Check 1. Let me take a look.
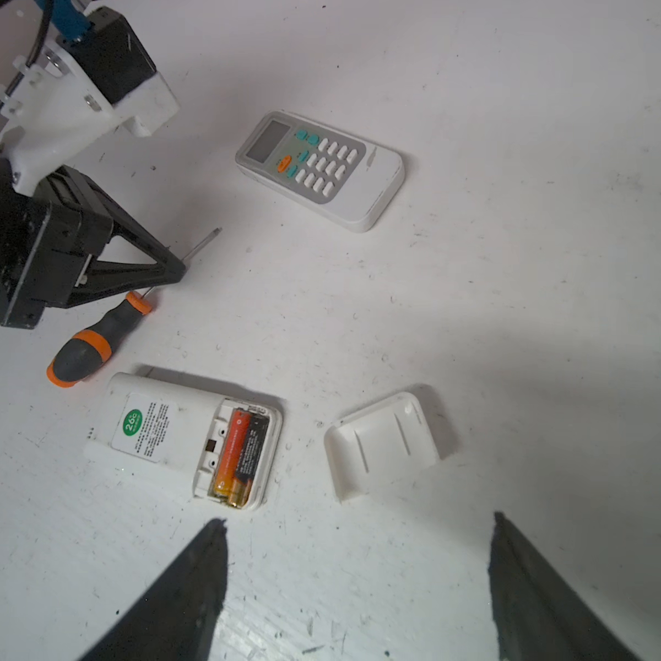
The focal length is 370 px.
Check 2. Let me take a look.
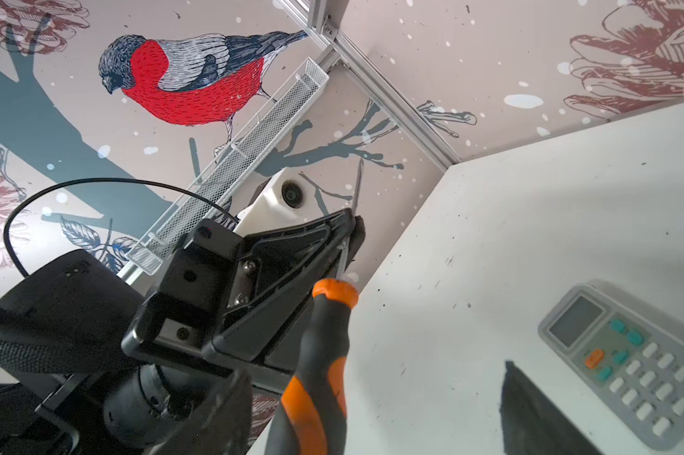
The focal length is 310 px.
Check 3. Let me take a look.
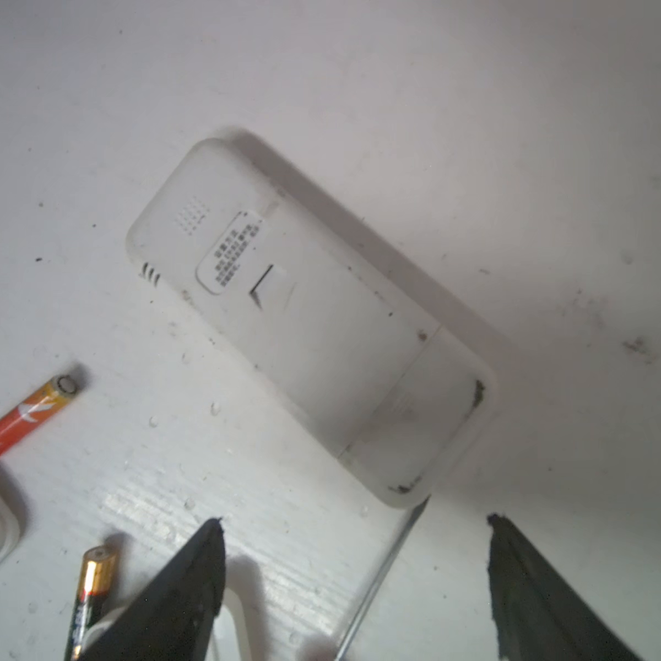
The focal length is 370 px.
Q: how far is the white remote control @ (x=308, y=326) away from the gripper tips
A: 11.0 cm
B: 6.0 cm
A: B
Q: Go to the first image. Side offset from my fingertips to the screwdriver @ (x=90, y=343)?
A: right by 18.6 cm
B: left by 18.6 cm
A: B
